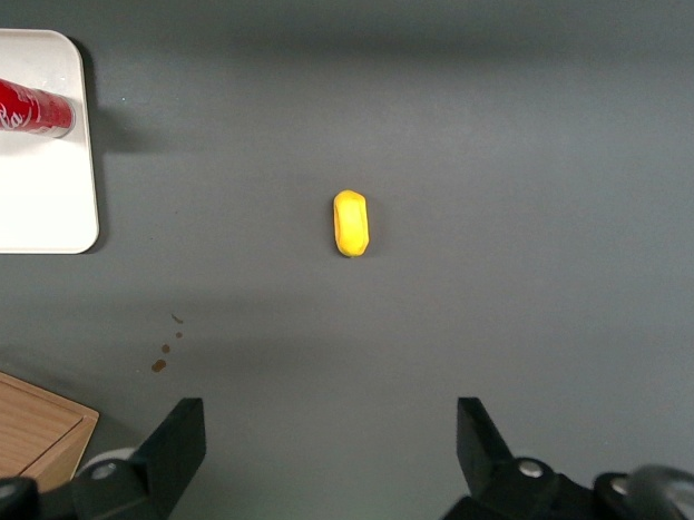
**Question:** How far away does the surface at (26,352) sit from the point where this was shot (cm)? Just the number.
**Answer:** 58.2

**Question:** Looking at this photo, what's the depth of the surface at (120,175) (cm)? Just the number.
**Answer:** 54.4

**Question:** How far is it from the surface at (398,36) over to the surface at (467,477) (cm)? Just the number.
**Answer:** 52.6

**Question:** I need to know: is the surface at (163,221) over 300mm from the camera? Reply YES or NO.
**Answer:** YES

